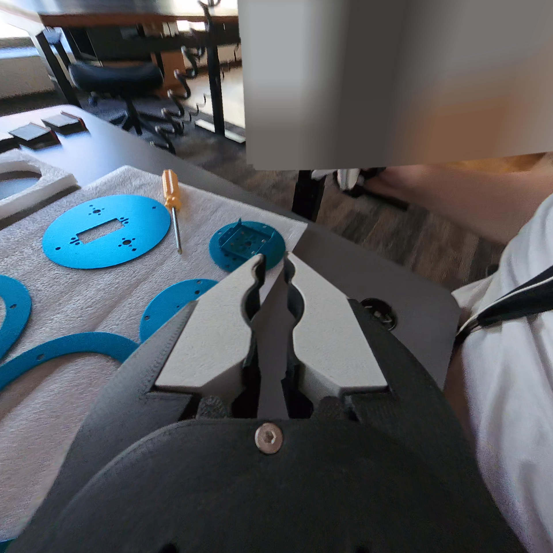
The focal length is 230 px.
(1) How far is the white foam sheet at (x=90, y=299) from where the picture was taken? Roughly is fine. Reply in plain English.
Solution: That's 196 mm.
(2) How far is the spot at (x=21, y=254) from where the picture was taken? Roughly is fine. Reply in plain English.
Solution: That's 221 mm.
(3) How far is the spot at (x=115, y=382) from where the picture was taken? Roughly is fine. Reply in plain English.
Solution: That's 65 mm.
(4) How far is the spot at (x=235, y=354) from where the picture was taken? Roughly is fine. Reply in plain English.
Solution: That's 73 mm.
